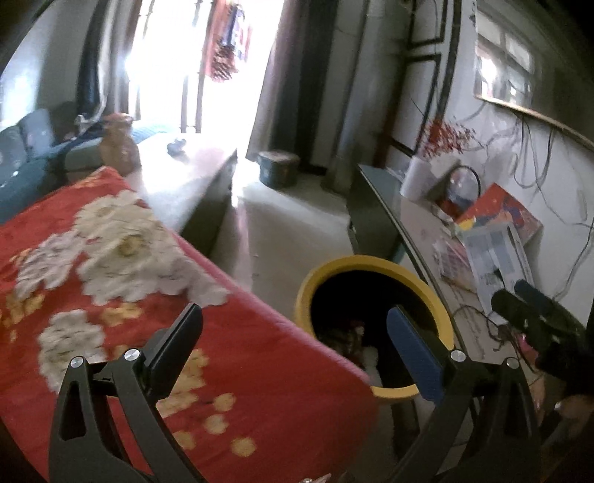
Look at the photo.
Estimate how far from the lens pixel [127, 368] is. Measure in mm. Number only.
51
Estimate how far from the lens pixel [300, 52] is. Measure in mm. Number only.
1330
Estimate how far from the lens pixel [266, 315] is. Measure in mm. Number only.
222
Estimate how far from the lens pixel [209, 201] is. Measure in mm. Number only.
846
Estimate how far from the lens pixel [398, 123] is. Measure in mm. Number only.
1497
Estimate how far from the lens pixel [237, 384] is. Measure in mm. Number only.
158
